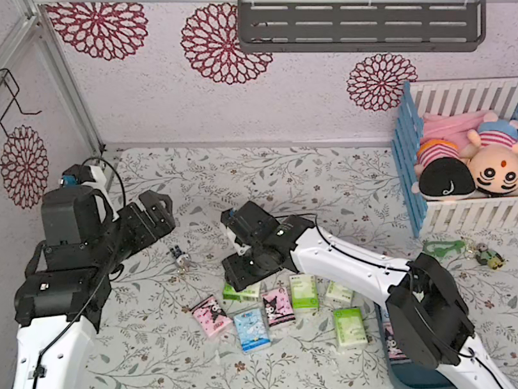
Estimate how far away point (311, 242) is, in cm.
70.9
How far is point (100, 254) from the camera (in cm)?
59.1
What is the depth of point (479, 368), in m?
0.632
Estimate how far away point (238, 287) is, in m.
0.869
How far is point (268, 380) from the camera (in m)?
0.866
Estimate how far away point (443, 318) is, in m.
0.623
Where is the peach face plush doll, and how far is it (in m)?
(499, 166), 1.002 m
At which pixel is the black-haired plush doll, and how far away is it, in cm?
(444, 176), 101.9 cm
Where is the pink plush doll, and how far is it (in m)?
(445, 135), 1.140 m
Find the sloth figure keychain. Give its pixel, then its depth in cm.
(485, 255), 101.4 cm
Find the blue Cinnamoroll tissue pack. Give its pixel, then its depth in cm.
(252, 329), 89.9 cm
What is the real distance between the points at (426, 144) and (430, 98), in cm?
11.3
